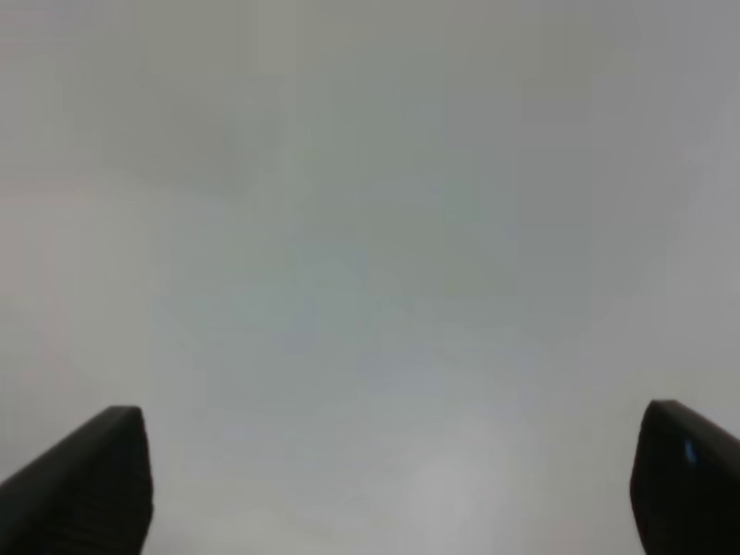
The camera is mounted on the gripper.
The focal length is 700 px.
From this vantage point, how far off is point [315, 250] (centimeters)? 14.6 centimeters
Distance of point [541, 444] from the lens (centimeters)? 16.2 centimeters
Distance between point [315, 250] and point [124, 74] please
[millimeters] 49 millimeters
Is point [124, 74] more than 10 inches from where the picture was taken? no
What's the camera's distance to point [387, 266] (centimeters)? 14.8 centimeters
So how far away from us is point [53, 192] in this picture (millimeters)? 140 millimeters
